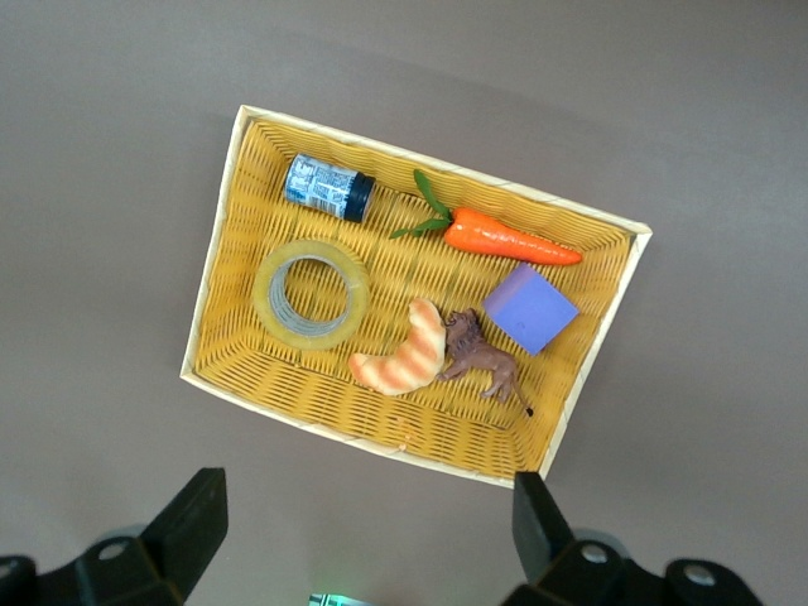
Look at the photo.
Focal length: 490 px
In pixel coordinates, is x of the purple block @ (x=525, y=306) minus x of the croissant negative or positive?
Positive.
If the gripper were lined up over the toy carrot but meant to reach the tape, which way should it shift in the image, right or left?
Left.
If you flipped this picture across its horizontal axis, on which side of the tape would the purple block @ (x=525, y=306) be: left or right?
Right.
